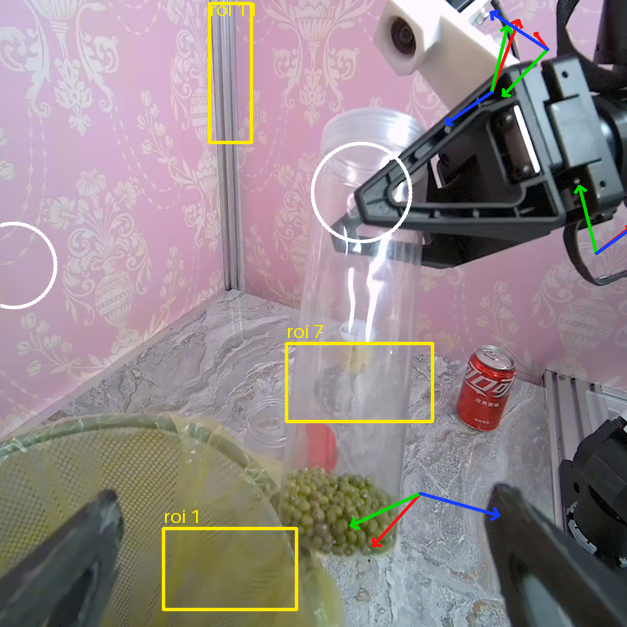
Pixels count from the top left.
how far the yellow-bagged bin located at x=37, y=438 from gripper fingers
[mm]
approximately 209 millimeters

